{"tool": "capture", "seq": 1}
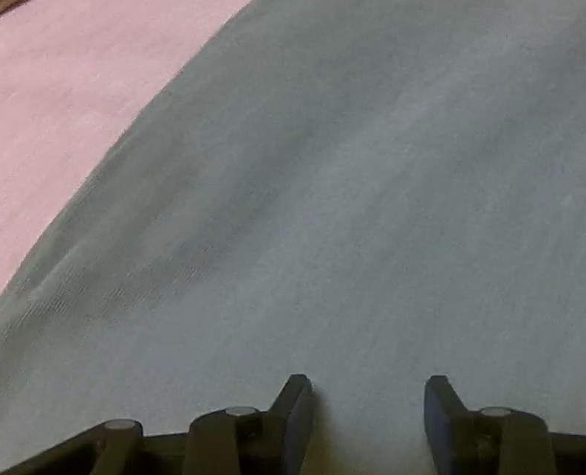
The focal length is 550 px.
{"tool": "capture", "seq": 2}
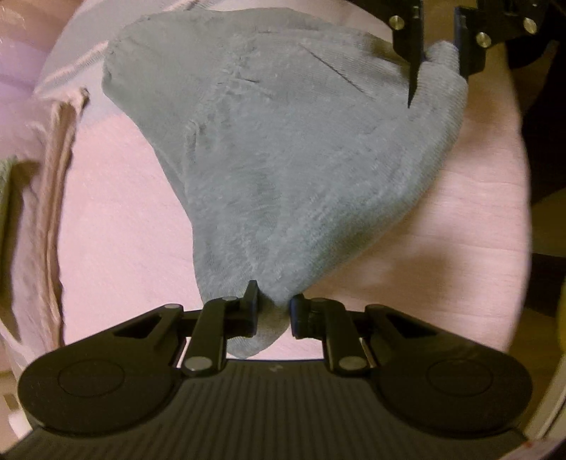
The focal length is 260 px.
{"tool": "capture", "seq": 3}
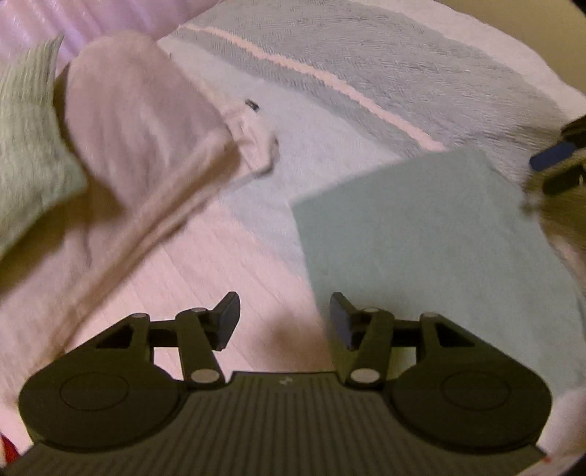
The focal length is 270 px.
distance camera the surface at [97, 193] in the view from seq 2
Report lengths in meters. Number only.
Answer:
0.382
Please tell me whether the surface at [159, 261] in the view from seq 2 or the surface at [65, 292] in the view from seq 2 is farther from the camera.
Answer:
surface at [65, 292] in the view from seq 2
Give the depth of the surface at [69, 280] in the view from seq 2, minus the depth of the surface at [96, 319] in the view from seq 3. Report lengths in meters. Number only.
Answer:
0.120
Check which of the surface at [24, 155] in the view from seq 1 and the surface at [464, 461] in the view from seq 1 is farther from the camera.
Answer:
surface at [24, 155] in the view from seq 1
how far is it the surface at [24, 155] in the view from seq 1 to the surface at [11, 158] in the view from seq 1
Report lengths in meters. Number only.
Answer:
0.010
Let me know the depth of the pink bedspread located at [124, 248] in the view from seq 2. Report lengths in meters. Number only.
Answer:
0.341
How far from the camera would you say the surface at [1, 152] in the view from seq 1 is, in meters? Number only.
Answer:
0.277
